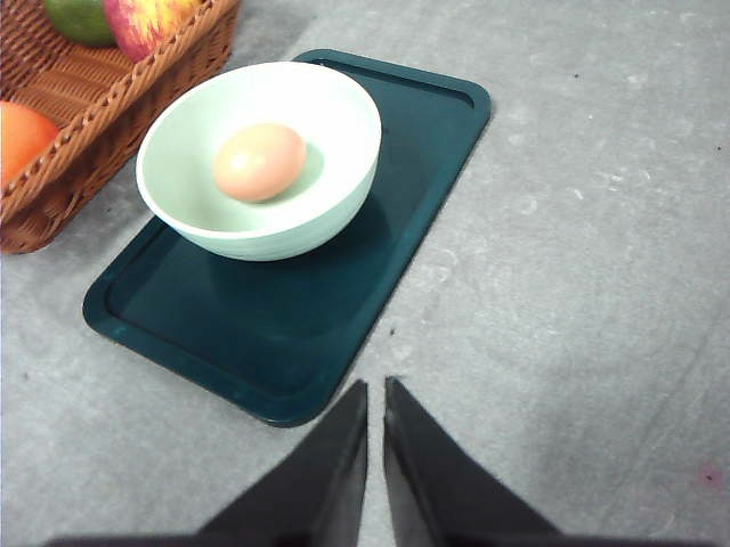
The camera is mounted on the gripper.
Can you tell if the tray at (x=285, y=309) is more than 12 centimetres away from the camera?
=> Yes.
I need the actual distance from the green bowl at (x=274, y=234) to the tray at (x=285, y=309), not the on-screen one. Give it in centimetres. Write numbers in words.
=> Six centimetres.
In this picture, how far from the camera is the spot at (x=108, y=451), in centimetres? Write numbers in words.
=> Twenty-six centimetres.
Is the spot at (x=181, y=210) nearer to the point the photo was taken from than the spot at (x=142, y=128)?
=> Yes.
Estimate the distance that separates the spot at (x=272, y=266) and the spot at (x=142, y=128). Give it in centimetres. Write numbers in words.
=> Fifteen centimetres.
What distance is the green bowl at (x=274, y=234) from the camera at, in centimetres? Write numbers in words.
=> Twenty-five centimetres.
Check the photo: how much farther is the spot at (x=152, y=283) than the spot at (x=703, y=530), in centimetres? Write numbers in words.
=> Nine centimetres.
